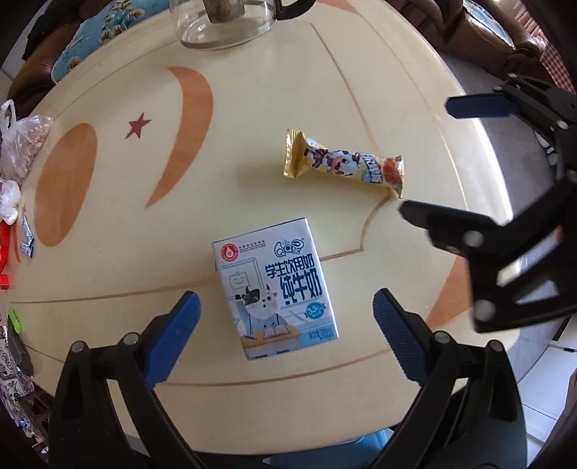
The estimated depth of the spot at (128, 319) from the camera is 17.1 centimeters.
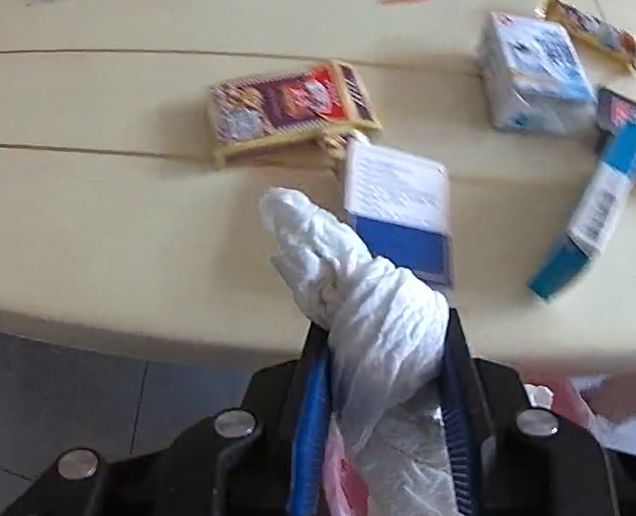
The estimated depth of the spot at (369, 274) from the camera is 10.7 centimeters.
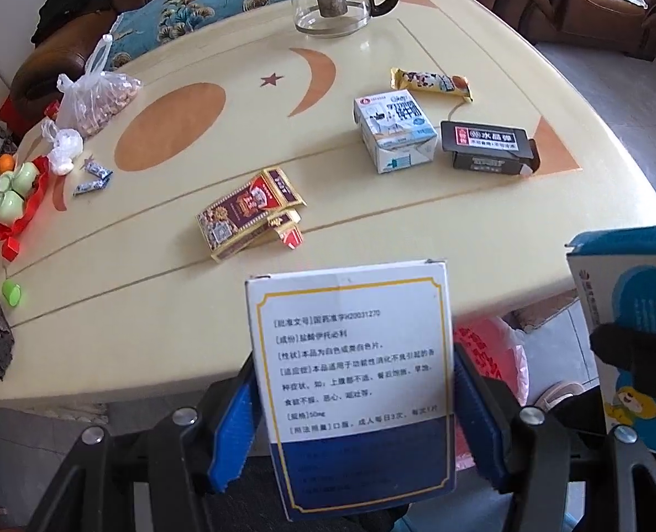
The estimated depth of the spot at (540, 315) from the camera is 57.5 centimeters.
